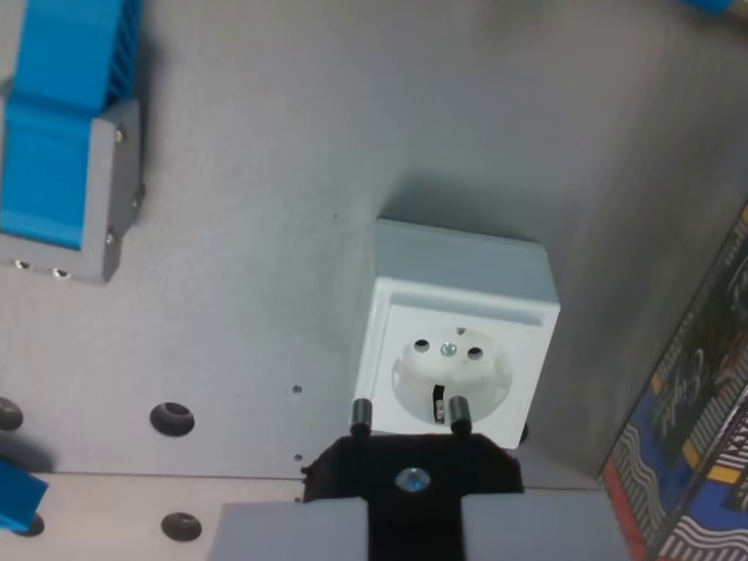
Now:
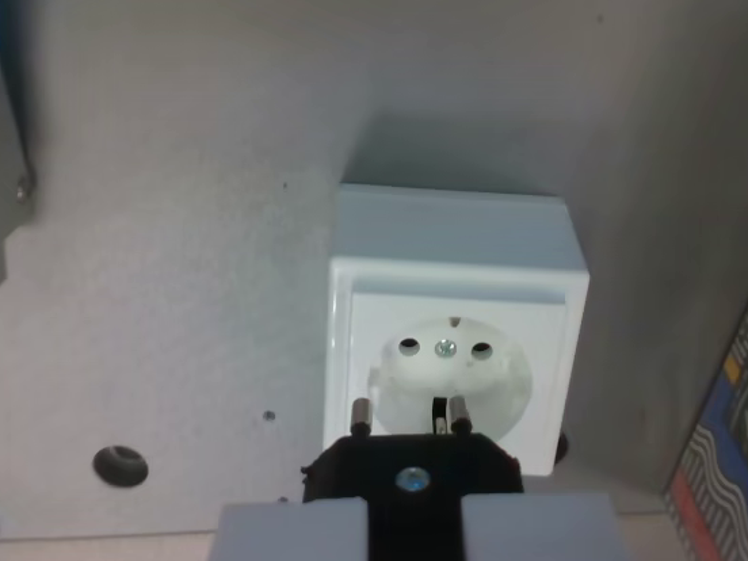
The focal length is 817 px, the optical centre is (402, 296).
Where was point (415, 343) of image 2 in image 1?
[426, 343]
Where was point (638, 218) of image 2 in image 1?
[598, 264]
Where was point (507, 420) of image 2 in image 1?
[489, 406]
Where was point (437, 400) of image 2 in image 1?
[437, 387]
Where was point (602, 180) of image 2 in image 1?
[574, 234]
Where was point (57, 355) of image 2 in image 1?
[137, 328]
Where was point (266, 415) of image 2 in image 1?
[294, 389]
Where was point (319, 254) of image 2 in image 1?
[355, 270]
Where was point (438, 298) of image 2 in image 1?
[451, 314]
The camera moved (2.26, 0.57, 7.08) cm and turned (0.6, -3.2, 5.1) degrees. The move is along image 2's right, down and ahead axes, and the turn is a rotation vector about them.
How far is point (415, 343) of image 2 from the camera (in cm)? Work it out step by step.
Match in image 1: (426, 343)
Lens distortion: small
Corrected for the turn = (426, 343) rotated by (-0.6, 3.2, -5.1) degrees = (476, 347)
Shift in x = 476 - 415 = 61 px
Pixels from centre = 476 - 402 = 74 px
Depth = (focal length * move right - pixels from centre * move ahead) / shift = (817 * 2.26 - 74 * 7.08) / 61 = (1846.42 - 523.92) / 61 = 1322.5 / 61 = 21.7 cm
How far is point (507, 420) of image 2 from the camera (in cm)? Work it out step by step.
Match in image 1: (489, 406)
Lens distortion: small
Corrected for the turn = (489, 406) rotated by (-0.6, 3.2, -5.1) degrees = (546, 405)
Shift in x = 546 - 507 = 39 px
Pixels from centre = 546 - 402 = 144 px
Depth = (focal length * move right - pixels from centre * move ahead) / shift = (817 * 2.26 - 144 * 7.08) / 39 = (1846.42 - 1019.52) / 39 = 826.9 / 39 = 21.2 cm
